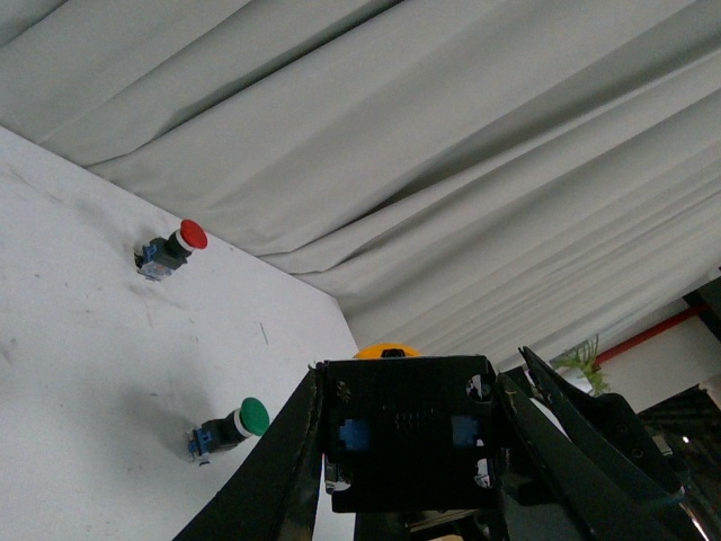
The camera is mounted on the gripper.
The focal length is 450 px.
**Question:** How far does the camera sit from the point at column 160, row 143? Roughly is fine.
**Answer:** 50 centimeters

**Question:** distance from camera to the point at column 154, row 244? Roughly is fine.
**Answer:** 50 centimeters

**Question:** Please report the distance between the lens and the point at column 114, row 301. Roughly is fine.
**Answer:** 44 centimeters

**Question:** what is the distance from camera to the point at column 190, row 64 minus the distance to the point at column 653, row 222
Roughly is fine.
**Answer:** -83 centimeters

